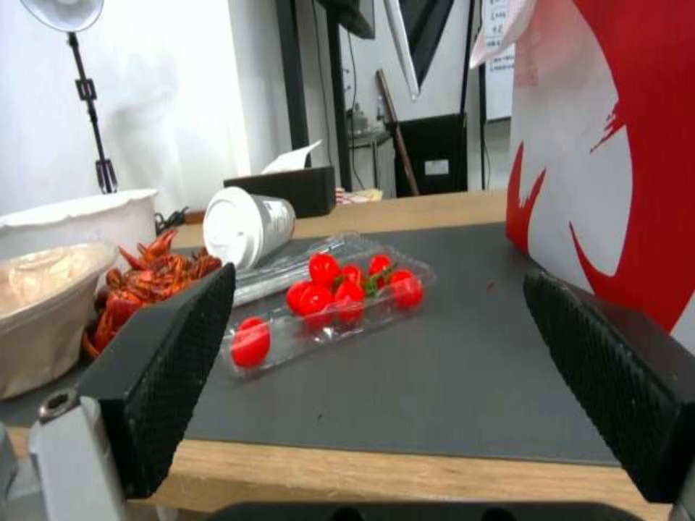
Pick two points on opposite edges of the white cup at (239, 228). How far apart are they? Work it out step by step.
Physical size ≈ 13.2 cm
Opposite edges: (204, 219), (287, 241)
Size in the image = √((287 − 204)² + (241 − 219)²) = 86 px
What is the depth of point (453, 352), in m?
0.272
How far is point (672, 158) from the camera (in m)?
0.189
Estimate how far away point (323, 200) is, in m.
0.776
